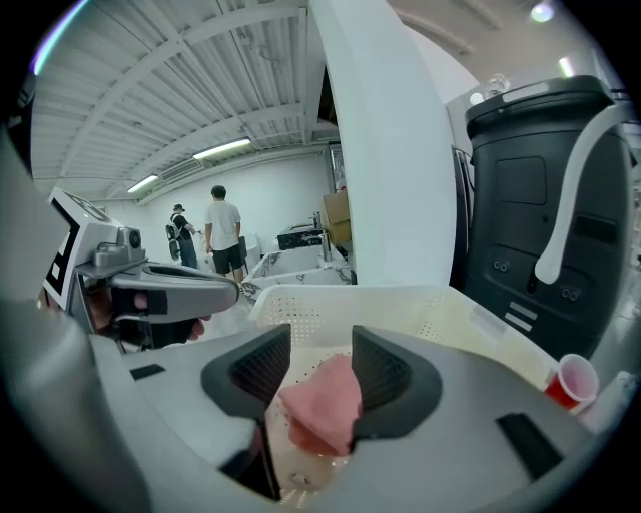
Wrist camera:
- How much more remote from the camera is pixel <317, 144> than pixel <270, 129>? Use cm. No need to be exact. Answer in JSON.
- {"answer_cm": 73}
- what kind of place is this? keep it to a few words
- a white-walled indoor workspace
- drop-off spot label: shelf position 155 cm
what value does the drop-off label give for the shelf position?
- the label gives 155 cm for the shelf position.
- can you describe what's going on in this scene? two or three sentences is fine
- a gripper is reaching over a pale plastic basket with a pink cloth between its jaws. a hand is holding another gripper-like device on the left, and two people are standing further back in the room. there's a big dark plastic container on the right with a red cup near it.
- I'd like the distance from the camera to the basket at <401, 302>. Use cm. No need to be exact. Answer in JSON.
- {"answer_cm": 27}
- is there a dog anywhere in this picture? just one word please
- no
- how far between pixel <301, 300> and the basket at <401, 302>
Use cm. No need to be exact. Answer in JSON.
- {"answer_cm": 19}
